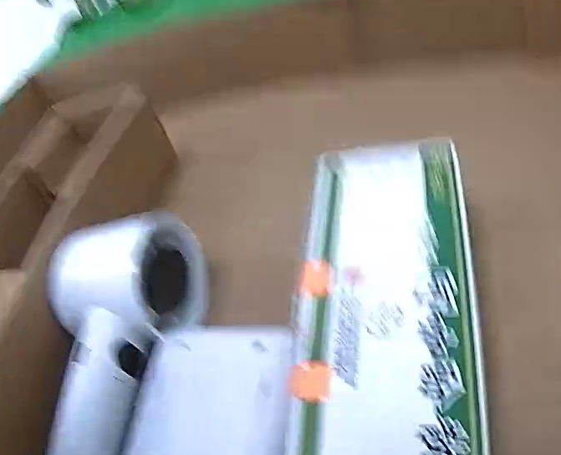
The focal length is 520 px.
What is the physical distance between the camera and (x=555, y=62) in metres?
0.29

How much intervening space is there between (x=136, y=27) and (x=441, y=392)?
0.72 m

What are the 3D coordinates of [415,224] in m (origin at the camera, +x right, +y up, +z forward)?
(0.051, 0.001, 0.189)

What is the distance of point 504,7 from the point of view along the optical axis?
27.9 centimetres

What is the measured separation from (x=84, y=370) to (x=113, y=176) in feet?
0.36

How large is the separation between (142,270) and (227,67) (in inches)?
8.19

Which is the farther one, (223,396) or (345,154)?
(345,154)

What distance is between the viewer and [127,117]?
280 mm

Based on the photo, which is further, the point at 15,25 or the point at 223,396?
the point at 15,25

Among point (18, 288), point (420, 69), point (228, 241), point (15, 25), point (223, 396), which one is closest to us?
point (223, 396)

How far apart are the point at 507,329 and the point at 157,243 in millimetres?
145

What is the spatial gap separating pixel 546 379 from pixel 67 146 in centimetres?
29.9

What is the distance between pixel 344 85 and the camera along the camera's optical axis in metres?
0.35

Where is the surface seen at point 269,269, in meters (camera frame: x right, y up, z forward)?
(-0.005, -0.020, 0.248)

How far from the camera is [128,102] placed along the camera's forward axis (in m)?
0.30

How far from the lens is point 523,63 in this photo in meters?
0.30

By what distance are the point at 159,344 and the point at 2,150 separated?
0.28 meters

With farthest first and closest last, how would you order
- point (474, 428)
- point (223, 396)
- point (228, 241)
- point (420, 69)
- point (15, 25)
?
point (15, 25)
point (420, 69)
point (228, 241)
point (223, 396)
point (474, 428)

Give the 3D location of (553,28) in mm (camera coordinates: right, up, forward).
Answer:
(164, 135, 277)

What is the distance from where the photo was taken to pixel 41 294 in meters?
0.20

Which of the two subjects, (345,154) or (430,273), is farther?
(345,154)

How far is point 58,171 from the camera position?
0.30 meters

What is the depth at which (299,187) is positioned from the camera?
0.28 metres
